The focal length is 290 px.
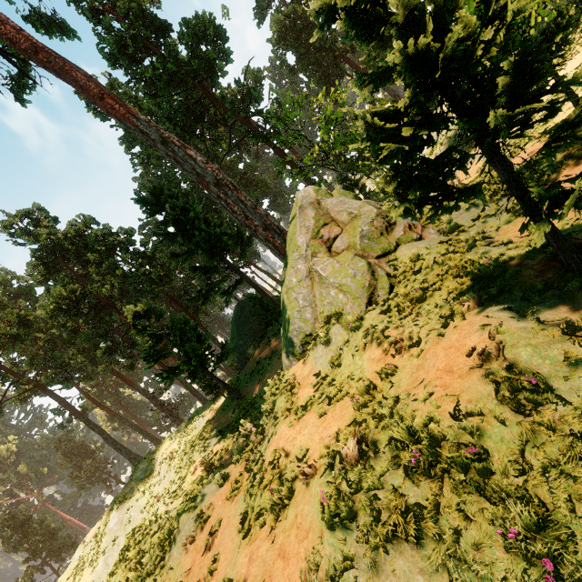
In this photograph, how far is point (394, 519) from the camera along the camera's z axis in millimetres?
3566

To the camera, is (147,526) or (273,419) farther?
(147,526)

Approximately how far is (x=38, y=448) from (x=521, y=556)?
105043mm

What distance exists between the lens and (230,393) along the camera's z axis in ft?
64.5

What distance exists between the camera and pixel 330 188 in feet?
158

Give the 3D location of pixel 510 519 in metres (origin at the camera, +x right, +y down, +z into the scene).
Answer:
(2.19, 2.28, 2.90)

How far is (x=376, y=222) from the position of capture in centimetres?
1023

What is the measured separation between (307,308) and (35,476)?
3850 inches

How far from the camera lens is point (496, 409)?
12.1 feet

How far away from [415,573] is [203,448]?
14.1 m

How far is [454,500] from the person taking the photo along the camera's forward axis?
11.0ft

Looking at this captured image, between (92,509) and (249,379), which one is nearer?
(249,379)

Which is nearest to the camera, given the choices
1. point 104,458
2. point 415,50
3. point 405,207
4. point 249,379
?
point 415,50

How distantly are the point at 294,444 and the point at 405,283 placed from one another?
16.9 feet

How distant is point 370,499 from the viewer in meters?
3.95

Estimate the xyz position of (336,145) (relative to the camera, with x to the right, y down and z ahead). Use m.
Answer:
(3.27, -10.60, 21.12)

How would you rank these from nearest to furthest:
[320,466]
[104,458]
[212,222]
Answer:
[320,466], [212,222], [104,458]

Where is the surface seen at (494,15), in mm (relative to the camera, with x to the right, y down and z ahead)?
(2188, -2971, 3133)

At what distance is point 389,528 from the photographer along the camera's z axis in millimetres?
3461

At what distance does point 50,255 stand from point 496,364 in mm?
42897

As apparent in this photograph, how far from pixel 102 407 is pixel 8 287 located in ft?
76.7

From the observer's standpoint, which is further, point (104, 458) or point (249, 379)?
point (104, 458)

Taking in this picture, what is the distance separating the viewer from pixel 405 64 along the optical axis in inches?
128
